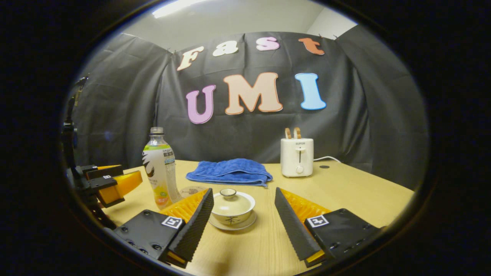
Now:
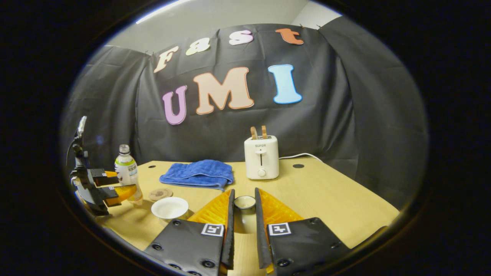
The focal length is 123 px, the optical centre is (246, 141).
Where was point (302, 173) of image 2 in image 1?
[331, 172]
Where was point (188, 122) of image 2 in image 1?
[213, 122]
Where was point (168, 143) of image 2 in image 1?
[189, 142]
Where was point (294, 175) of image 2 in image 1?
[325, 174]
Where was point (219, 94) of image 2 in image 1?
[250, 96]
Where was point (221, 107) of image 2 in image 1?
[251, 109]
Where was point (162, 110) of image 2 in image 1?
[184, 108]
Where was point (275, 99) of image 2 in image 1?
[302, 104]
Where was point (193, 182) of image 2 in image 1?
[230, 179]
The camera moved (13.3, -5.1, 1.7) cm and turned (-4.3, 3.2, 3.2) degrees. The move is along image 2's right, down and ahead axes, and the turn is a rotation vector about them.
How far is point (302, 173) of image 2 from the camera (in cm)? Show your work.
Match in image 1: (331, 172)
Lens distortion: too large to triangulate
Depth ≈ 47.4 cm
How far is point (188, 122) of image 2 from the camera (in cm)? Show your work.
Match in image 1: (213, 122)
Lens distortion: too large to triangulate
Depth ≈ 81.3 cm
